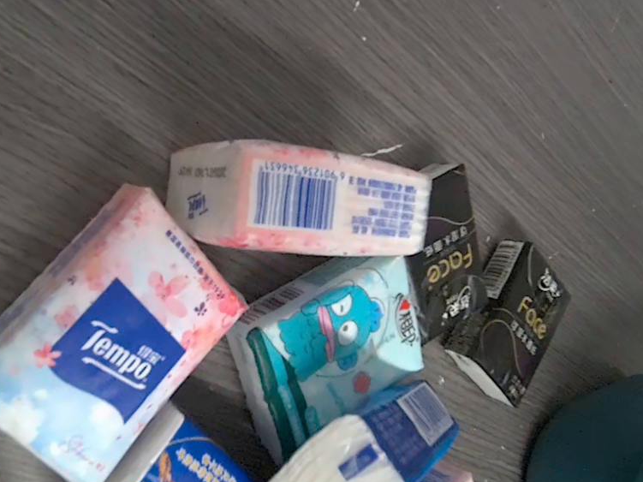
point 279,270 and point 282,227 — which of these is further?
point 279,270

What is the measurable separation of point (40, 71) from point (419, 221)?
13.0cm

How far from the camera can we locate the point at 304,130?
0.228 metres

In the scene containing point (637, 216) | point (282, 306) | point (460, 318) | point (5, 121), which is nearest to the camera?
point (5, 121)

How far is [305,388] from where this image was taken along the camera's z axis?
20.0 centimetres

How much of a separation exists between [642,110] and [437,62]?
0.182 metres

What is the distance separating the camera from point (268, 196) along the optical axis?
163 millimetres

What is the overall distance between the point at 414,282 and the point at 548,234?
5.03 inches

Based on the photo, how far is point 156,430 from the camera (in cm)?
17.4

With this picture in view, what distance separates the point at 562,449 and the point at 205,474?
0.713 ft

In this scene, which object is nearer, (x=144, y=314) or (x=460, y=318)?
(x=144, y=314)

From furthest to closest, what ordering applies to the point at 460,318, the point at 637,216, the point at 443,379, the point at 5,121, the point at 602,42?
the point at 637,216 → the point at 602,42 → the point at 443,379 → the point at 460,318 → the point at 5,121

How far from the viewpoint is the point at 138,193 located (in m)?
0.163

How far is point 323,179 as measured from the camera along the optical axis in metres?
0.174

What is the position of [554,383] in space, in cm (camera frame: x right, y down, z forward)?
(13.2, 7.9, 35.4)

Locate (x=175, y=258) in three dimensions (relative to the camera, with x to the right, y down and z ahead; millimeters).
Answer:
(-44, 5, 167)

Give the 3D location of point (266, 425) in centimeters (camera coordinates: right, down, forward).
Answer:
(-2.1, 6.3, 20.6)

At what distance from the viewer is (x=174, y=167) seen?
0.189 metres

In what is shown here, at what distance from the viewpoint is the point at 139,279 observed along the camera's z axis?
0.160 m

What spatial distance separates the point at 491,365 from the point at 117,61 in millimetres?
206

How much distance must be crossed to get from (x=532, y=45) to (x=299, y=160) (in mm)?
194

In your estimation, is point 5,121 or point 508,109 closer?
point 5,121

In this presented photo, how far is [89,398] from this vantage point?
0.507ft
